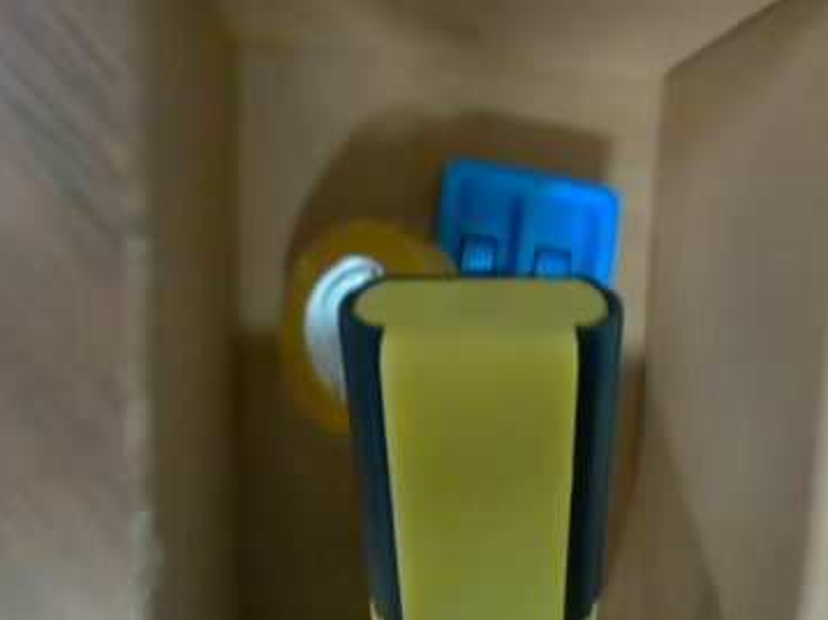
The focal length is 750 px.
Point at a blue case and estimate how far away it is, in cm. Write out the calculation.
Pixel: (526, 223)
Edge pixels: (437, 213), (616, 235)
Apparent size = √((616 − 437)² + (235 − 213)²) = 180 px
Actual size ≈ 5.4 cm
Distance = focal length × actual size / apparent size = 750 × 5.4 / 180 = 22.5 cm
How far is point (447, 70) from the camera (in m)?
0.226
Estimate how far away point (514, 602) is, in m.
0.076
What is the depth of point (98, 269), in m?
0.219
